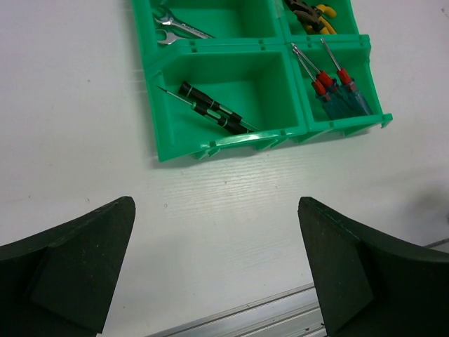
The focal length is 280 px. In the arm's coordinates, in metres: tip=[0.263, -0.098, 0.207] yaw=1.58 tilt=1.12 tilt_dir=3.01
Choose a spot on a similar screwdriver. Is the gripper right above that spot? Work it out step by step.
Similar screwdriver: at (234, 128)
Spot straight below the gripper: (176, 220)
Gap right in the image ≈ 0.072 m
Gap up in the image ≈ 0.122 m
Image right, in the arm's axes = (cos(yaw), sin(yaw)) = (cos(1.58), sin(1.58)) = (-0.009, 1.000)
Image up, in the arm's axes = (-sin(yaw), cos(yaw)) = (-1.000, -0.009)
Move = gap right × image right + gap up × image up = 0.072 × (-0.009, 1.000) + 0.122 × (-1.000, -0.009) = (-0.123, 0.071) m
Target = tip + move = (0.263, -0.098) + (-0.123, 0.071) = (0.140, -0.027) m
Length of the move = √((-0.123)² + 0.071²) = 0.142 m
Lined up (within 0.02 m)? 0.142 ≥ 0.02, so no
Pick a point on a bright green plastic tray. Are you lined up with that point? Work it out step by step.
Bright green plastic tray: at (247, 68)
Spot straight below the gripper: (176, 220)
Gap right in the image ≈ 0.084 m
Gap up in the image ≈ 0.200 m
Image right, in the arm's axes = (cos(yaw), sin(yaw)) = (cos(1.58), sin(1.58)) = (-0.009, 1.000)
Image up, in the arm's axes = (-sin(yaw), cos(yaw)) = (-1.000, -0.009)
Move = gap right × image right + gap up × image up = 0.084 × (-0.009, 1.000) + 0.200 × (-1.000, -0.009) = (-0.201, 0.082) m
Target = tip + move = (0.263, -0.098) + (-0.201, 0.082) = (0.062, -0.016) m
Length of the move = √((-0.201)² + 0.082²) = 0.217 m
Lined up (within 0.02 m)? 0.217 ≥ 0.02, so no
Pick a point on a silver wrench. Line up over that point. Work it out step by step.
Silver wrench: at (167, 19)
Spot straight below the gripper: (176, 220)
Gap right in the image ≈ -0.023 m
Gap up in the image ≈ 0.281 m
Image right, in the arm's axes = (cos(yaw), sin(yaw)) = (cos(1.58), sin(1.58)) = (-0.009, 1.000)
Image up, in the arm's axes = (-sin(yaw), cos(yaw)) = (-1.000, -0.009)
Move = gap right × image right + gap up × image up = -0.023 × (-0.009, 1.000) + 0.281 × (-1.000, -0.009) = (-0.281, -0.026) m
Target = tip + move = (0.263, -0.098) + (-0.281, -0.026) = (-0.018, -0.124) m
Length of the move = √((-0.281)² + (-0.026)²) = 0.282 m
Lined up to begin with (within 0.02 m)? 0.282 ≥ 0.02, so no
